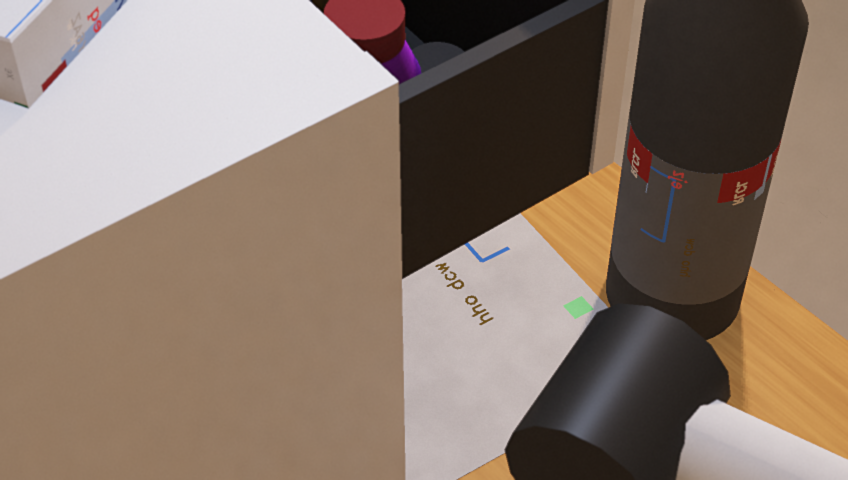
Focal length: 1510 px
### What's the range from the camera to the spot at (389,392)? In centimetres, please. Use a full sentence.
The camera's distance to the spot at (389,392) comes out to 59.7 centimetres.

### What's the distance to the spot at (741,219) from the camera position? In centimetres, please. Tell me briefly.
The depth at the spot at (741,219) is 87.7 centimetres.

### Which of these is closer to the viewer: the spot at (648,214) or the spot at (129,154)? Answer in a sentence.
Of the spot at (648,214) and the spot at (129,154), the shallower in depth is the spot at (129,154).

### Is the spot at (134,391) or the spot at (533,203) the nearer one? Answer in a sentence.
For the spot at (134,391) versus the spot at (533,203), closer to the camera is the spot at (134,391).

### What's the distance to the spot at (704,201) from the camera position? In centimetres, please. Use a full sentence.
The camera's distance to the spot at (704,201) comes out to 85.7 centimetres.

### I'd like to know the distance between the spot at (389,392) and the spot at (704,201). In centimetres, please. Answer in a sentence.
The estimated distance from the spot at (704,201) to the spot at (389,392) is 32.3 centimetres.

